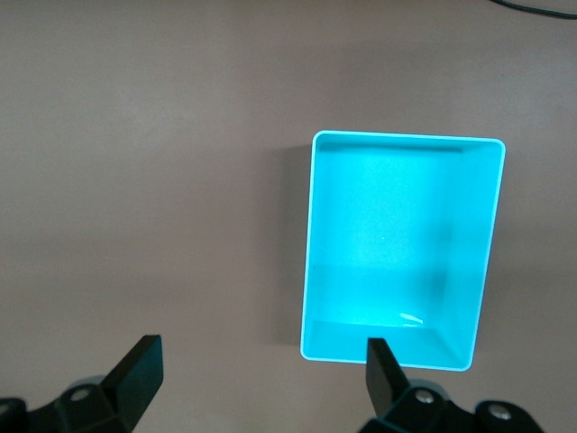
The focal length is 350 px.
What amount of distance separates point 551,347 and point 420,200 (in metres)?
0.34

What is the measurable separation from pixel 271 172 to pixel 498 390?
0.53m

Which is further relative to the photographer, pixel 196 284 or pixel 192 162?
pixel 196 284

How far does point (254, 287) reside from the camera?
0.59 metres

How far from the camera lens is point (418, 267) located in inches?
22.06

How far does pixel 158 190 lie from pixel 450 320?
506 millimetres

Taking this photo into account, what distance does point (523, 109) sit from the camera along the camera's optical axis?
0.51 metres

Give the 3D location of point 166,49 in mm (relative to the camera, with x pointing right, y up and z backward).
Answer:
(-189, 257, -527)

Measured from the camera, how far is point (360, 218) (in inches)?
21.75

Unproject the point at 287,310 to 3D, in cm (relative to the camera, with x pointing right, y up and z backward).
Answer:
(-0.6, -15.7, -59.0)

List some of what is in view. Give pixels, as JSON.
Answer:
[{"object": "turquoise bin", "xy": [311, 234]}]

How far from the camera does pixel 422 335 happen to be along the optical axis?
1.839 ft

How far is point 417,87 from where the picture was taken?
51.5cm

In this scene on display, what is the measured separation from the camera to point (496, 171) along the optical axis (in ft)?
1.46

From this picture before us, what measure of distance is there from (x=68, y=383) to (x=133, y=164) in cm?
43.4

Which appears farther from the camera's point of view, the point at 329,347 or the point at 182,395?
the point at 182,395

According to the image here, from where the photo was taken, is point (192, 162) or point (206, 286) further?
point (206, 286)

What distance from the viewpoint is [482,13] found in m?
0.49
